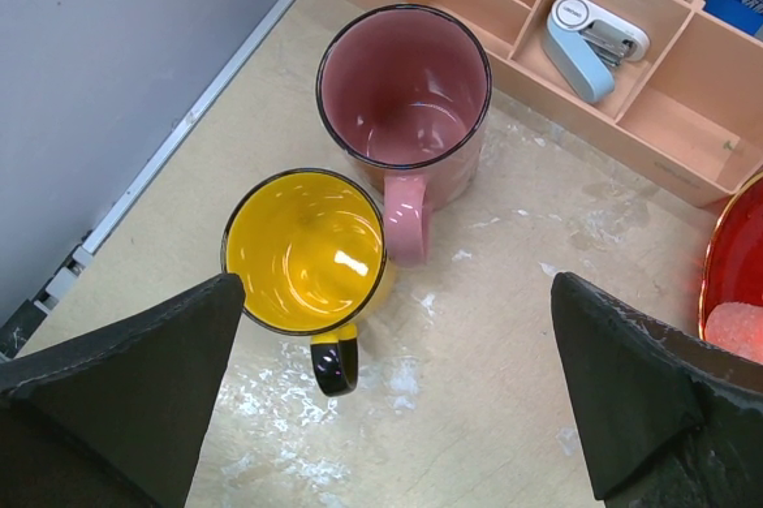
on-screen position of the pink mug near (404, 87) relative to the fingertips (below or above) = above
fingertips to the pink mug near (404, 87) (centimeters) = 20.4
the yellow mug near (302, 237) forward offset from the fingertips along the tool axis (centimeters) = 13.0
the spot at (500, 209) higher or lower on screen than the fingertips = higher
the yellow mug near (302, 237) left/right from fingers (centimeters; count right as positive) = -7.2
